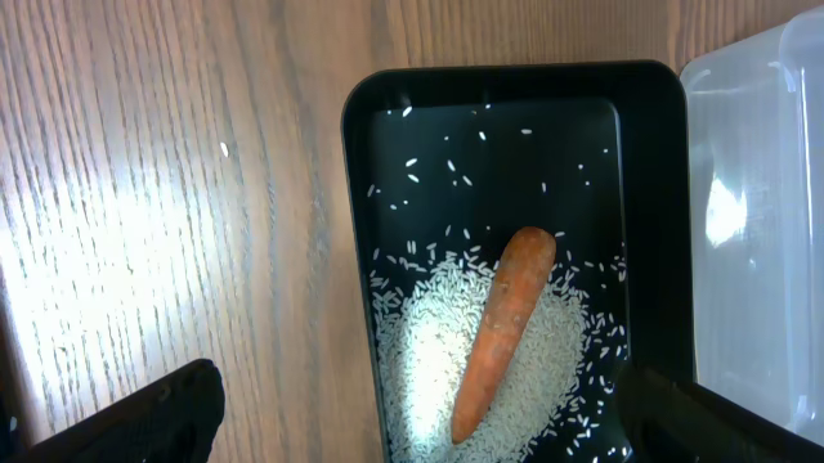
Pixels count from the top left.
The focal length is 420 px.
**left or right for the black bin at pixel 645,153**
Right, that's it.

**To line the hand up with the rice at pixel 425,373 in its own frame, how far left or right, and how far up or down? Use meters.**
It's 0.007 m to the right and 0.108 m down.

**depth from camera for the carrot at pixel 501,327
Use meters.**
0.227 m or so.

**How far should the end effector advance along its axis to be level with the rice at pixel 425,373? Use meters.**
About 0.110 m along the axis.

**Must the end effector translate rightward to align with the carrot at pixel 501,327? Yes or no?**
Yes.

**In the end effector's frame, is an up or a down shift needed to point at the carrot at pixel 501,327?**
The gripper should go down.

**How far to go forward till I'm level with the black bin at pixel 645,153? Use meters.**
About 0.173 m, forward only.

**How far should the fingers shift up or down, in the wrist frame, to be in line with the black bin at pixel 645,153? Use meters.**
About 0.005 m up.

